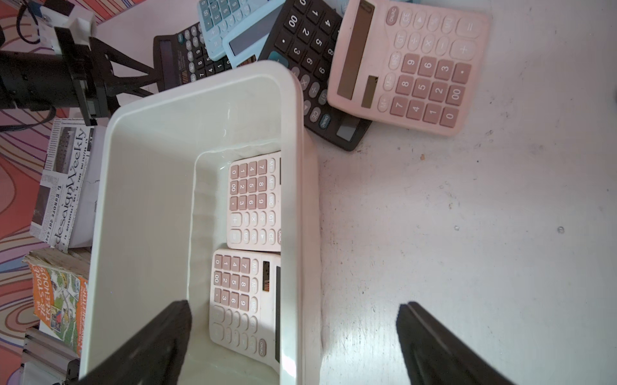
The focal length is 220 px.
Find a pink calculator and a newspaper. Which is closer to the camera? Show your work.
Pink calculator: pixel (410, 50), depth ≈ 23.1 cm
Newspaper: pixel (69, 146), depth ≈ 45.5 cm
Comparison: 23.1 < 45.5
Answer: pink calculator
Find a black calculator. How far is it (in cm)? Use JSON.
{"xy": [300, 42], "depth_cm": 24.4}
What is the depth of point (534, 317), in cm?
19.5
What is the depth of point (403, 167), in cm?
24.9
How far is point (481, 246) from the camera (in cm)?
21.5
